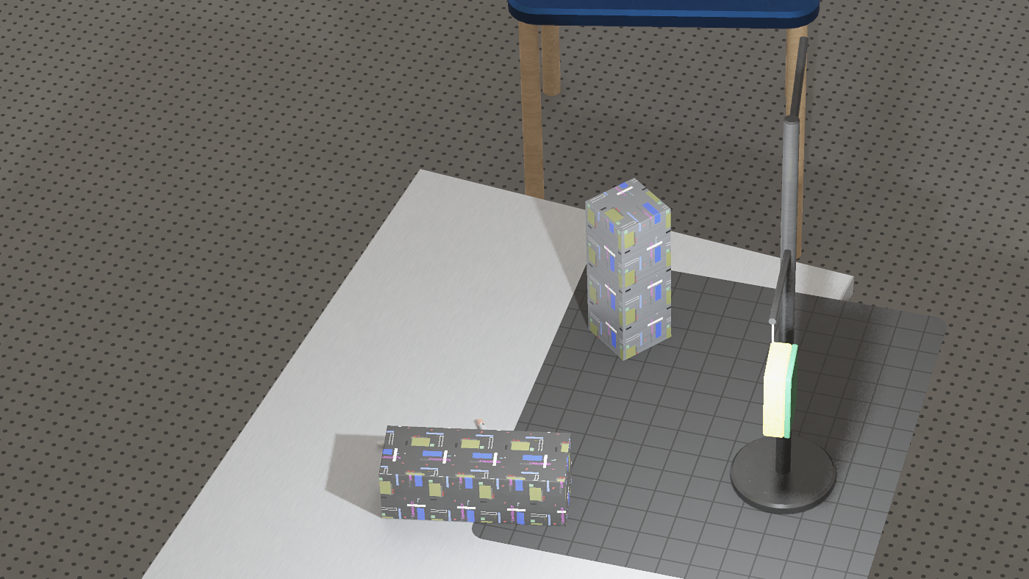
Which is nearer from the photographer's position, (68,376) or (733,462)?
(733,462)

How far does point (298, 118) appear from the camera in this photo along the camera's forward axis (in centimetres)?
553.2

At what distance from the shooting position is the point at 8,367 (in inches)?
201.73

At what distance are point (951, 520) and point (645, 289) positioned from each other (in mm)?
942

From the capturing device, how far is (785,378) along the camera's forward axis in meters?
3.605

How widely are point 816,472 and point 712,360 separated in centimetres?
23.1

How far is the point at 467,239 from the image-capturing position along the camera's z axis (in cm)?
428.4

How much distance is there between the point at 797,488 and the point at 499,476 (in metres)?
0.335

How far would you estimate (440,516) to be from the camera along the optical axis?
154.42 inches

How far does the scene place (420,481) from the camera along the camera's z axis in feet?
12.759

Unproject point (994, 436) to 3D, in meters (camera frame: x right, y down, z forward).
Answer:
(0.672, 0.206, 4.949)

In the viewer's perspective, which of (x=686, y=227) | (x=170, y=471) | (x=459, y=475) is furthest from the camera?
(x=686, y=227)

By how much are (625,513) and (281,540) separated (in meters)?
0.382

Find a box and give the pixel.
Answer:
(475, 475)

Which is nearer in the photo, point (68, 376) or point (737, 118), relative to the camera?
point (68, 376)

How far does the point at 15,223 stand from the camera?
536.4cm

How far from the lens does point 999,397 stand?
500.8 centimetres

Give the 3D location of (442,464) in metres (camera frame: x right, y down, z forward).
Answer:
(-0.080, 0.193, 3.895)
